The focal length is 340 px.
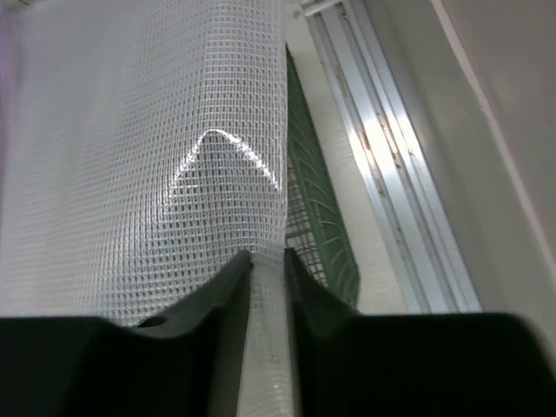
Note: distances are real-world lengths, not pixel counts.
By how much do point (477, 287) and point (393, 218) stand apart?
0.384 feet

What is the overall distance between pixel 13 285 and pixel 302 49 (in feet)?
1.258

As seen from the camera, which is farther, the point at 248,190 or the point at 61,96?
the point at 61,96

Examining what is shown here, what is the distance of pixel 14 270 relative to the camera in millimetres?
207

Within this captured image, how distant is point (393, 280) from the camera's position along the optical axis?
399 millimetres

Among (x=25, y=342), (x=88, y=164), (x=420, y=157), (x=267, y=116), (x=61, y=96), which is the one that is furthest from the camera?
(x=420, y=157)

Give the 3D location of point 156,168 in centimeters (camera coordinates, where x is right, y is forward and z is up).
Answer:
(-5.9, 16.5, 2.1)

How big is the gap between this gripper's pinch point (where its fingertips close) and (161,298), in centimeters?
5.2

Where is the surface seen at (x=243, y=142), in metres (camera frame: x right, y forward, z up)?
(-0.016, 0.157, 0.031)

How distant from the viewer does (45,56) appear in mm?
240

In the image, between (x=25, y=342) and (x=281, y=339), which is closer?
(x=25, y=342)

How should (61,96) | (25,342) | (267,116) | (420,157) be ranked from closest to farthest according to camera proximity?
(25,342)
(267,116)
(61,96)
(420,157)

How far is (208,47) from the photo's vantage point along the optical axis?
17.1 centimetres

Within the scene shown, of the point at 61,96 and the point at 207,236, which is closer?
the point at 207,236

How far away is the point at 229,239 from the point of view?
15.3cm

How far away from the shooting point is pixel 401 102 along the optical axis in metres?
0.392

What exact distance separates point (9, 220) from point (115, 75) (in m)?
0.117

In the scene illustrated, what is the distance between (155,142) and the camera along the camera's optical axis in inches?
6.73

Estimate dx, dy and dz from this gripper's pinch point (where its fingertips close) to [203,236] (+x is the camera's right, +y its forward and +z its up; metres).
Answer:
(-0.029, 0.005, 0.008)

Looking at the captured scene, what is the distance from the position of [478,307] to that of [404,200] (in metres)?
0.144

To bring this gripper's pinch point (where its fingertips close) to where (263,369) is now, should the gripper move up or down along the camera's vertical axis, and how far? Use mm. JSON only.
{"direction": "down", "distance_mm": 47}

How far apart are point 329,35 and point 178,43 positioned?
29.1 centimetres

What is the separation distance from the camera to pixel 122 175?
6.96 inches

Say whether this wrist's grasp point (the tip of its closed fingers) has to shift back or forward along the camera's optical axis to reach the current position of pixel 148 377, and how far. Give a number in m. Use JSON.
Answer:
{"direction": "back", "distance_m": 0.098}

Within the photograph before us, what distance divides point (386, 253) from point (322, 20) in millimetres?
294

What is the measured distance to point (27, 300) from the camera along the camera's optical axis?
195mm

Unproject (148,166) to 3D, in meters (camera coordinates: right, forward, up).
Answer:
(-0.064, 0.168, 0.022)
